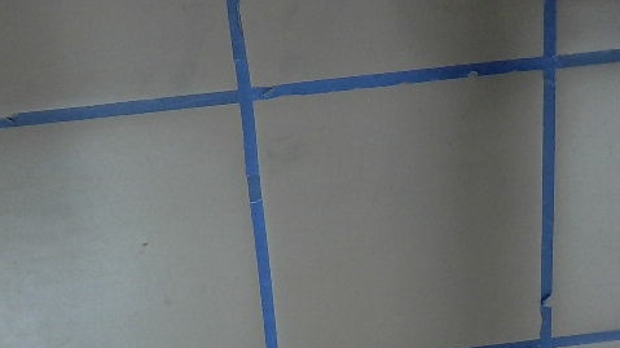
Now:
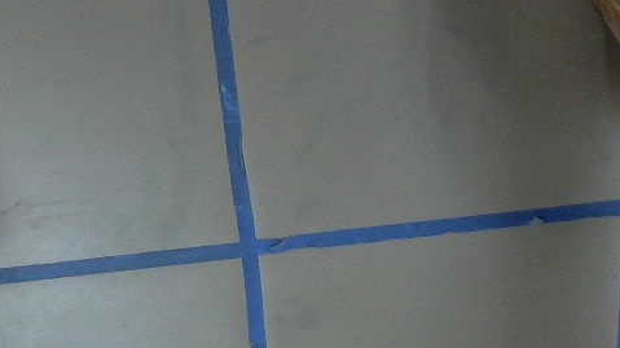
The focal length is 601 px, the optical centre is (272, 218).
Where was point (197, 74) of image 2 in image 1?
out of view
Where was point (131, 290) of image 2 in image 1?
[152, 129]
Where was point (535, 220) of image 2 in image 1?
[472, 73]
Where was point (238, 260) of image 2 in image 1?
[237, 104]
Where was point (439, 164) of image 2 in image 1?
[394, 26]
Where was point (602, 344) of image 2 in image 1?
[530, 181]
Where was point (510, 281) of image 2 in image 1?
[453, 125]
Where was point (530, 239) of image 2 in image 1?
[468, 90]
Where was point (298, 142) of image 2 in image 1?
[283, 7]
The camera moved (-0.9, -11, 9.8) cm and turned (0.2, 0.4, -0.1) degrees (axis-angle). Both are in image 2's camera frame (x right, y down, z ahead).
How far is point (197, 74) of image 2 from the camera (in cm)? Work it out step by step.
Match in image 1: out of view, so can't triangulate
Depth ≈ 33.1 cm
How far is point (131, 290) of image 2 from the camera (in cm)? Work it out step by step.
Match in image 1: (152, 129)
Lens distortion: small
Without the rotation = (152, 129) rotated by (-0.2, -0.4, 0.1) degrees = (148, 131)
Disparity in y = 131 − 290 = -159 px
Pixels from centre = 131 − 218 = -87 px
Depth = (focal length × move down − pixels from centre × move ahead) / disparity = (601 × (-11) − (-87) × 9.8) / (-159) = (-6611 − (-852.6)) / (-159) = -5758.4 / (-159) = 36.2 cm
